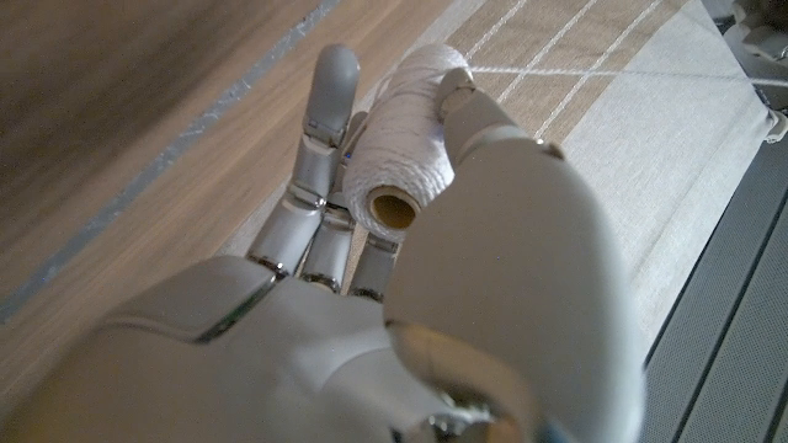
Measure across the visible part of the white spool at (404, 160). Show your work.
True span ~ 9.3 cm
Endpoints: (375, 233), (450, 48)
Apparent span = sqrt((450 - 375)**2 + (233 - 48)**2) = 200 px
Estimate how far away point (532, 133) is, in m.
0.576
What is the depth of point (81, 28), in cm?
12.3
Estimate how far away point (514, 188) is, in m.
0.060
